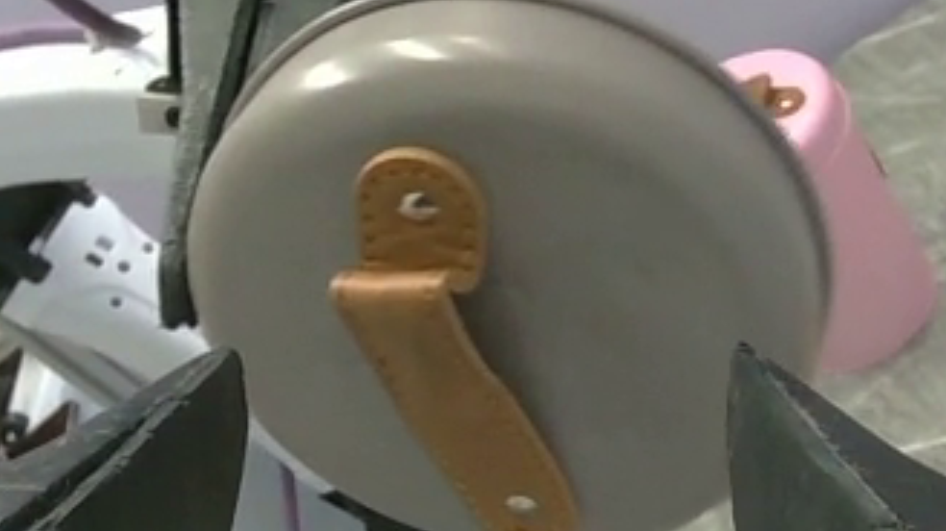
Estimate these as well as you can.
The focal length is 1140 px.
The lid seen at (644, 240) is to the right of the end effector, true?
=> Yep.
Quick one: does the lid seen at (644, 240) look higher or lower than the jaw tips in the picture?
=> The lid seen at (644, 240) is higher in the picture.
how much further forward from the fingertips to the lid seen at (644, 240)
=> 0.022 m in the pointing direction.
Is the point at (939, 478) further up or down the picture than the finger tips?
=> In the picture, the point at (939, 478) appears further down.
